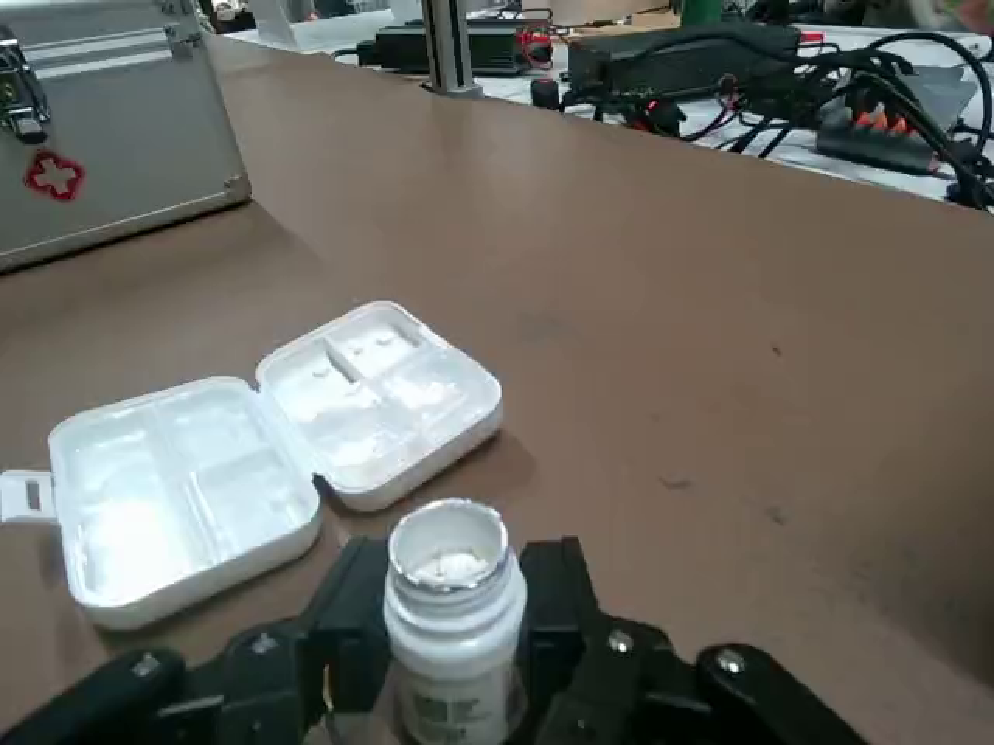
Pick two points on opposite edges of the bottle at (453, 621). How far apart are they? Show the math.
Physical size ≈ 2.6 cm
Opposite edges: (385, 621), (521, 621)
Size in the image = 521 - 385 = 136 px
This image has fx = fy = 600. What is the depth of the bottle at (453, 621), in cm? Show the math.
Depth = focal length · physical size / size in the image = 600 · 2.6 / 136 = 11.5 cm
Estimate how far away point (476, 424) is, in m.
0.225
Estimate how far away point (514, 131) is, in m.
0.599
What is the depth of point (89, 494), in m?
0.209
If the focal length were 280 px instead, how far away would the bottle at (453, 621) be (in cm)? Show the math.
Depth = focal length · physical size / size in the image = 280 · 2.6 / 136 = 5.4 cm
